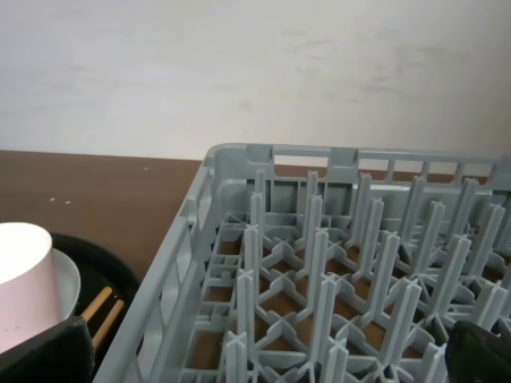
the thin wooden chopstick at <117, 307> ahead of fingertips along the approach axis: 18cm
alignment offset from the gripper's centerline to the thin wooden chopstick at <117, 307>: Left: 13cm and down: 15cm
